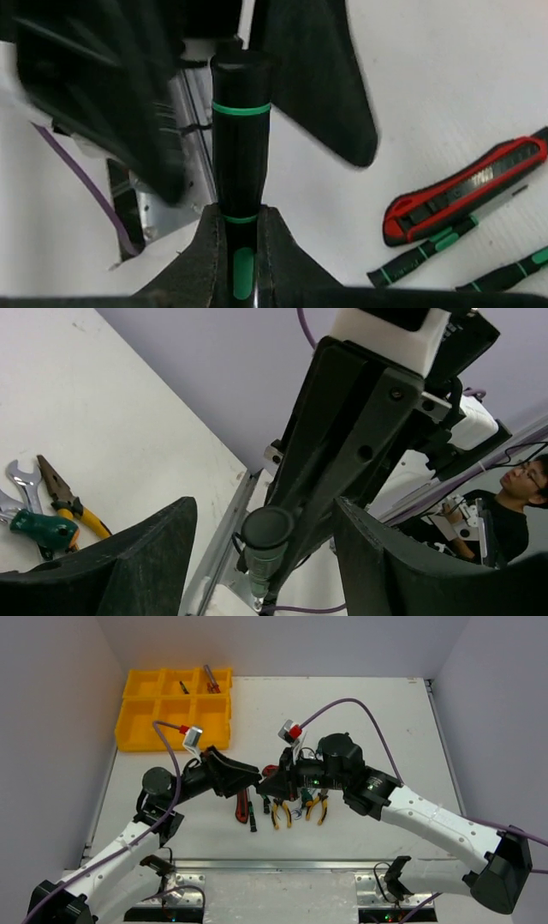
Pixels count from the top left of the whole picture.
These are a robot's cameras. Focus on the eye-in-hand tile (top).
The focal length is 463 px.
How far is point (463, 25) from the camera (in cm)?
44.2
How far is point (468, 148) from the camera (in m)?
0.394
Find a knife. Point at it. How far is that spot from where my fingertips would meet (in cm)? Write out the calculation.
Where the fingertips would meet: pixel (241, 216), depth ~ 14.9 cm
Knife: pixel (470, 187), depth ~ 36.7 cm
Forward = object depth - fingertip depth = 36.7 - 14.9 = 21.8 cm
Right of the fingertips ~ 18.1 cm
Down from the fingertips ~ 1.1 cm
Straight-line distance = sqrt(forward**2 + right**2 + down**2) = sqrt(21.8**2 + 18.1**2 + 1.1**2) = 28.4 cm
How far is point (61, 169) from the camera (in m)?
0.604
